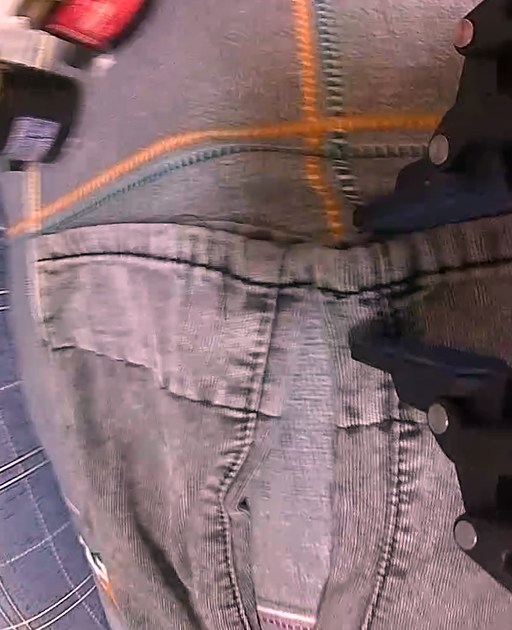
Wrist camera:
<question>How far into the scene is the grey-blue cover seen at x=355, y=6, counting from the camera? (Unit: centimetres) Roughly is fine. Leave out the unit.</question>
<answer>11</answer>
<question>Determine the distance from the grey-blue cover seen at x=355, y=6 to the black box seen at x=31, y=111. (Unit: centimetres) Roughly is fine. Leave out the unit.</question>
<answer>16</answer>
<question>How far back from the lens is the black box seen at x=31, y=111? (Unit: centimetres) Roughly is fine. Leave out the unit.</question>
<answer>16</answer>
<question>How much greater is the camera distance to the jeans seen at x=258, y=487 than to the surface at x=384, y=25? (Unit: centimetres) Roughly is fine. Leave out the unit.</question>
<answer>4</answer>
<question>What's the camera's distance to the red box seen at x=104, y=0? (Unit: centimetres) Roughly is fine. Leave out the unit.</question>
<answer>14</answer>
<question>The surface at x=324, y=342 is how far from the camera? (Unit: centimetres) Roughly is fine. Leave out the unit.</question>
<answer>13</answer>
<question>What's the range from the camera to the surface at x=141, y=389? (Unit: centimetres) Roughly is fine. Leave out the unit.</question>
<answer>17</answer>
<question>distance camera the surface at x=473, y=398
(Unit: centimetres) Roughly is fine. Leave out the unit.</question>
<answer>7</answer>
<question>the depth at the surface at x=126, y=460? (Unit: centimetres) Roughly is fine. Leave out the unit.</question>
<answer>18</answer>
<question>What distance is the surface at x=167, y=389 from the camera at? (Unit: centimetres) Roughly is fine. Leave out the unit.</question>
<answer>15</answer>
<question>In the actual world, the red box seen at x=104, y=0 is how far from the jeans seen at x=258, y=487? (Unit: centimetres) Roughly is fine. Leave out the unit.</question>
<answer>24</answer>
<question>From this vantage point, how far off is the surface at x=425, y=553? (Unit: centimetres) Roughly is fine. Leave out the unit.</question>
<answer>12</answer>
